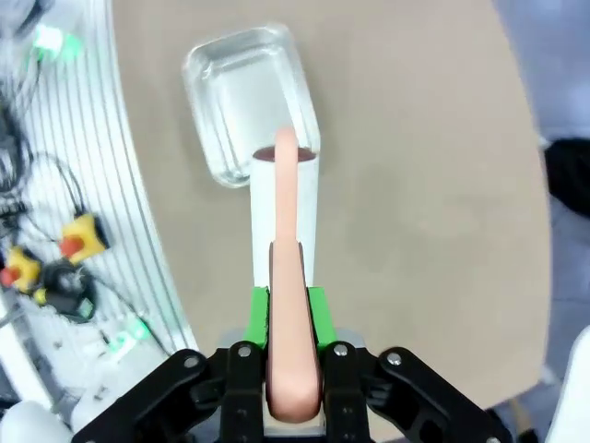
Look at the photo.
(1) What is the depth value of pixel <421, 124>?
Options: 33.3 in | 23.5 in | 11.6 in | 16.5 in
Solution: 16.5 in
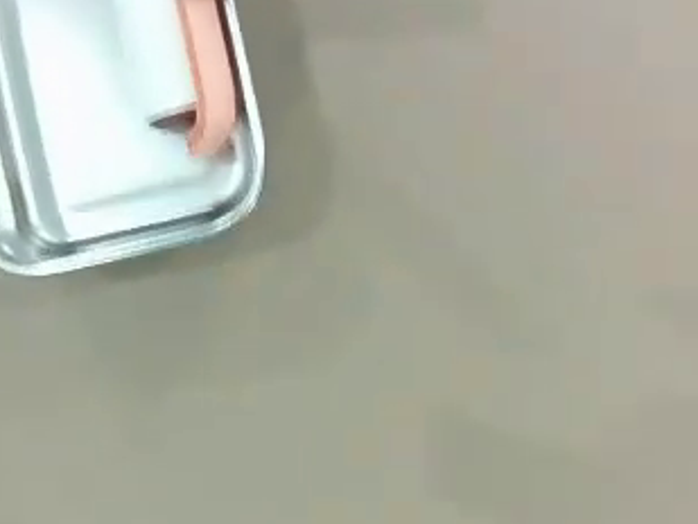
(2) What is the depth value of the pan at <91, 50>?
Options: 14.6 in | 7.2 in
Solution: 14.6 in
